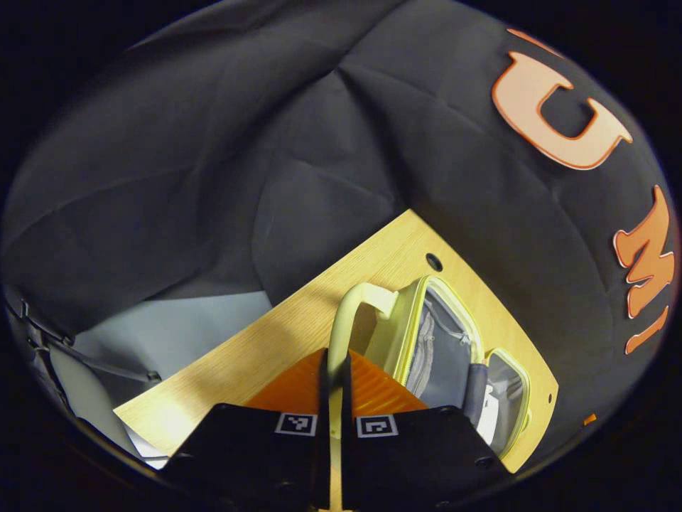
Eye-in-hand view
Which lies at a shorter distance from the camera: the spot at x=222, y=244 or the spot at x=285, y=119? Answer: spot at x=285, y=119
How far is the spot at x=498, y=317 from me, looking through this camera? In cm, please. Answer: 60
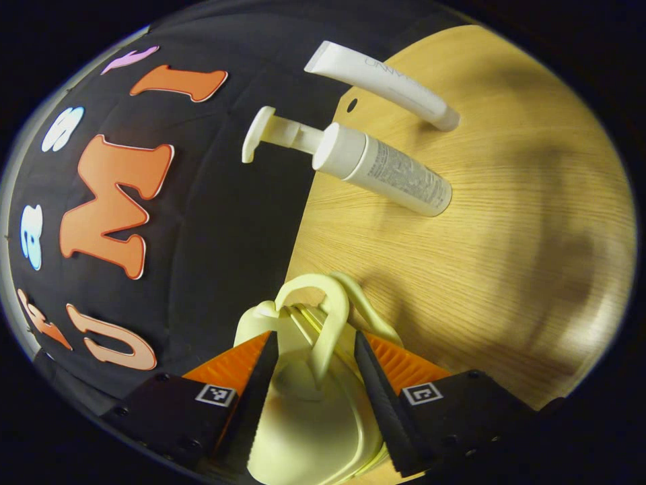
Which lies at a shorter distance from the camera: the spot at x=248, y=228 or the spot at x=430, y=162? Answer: spot at x=430, y=162
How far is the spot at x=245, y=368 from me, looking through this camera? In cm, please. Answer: 9
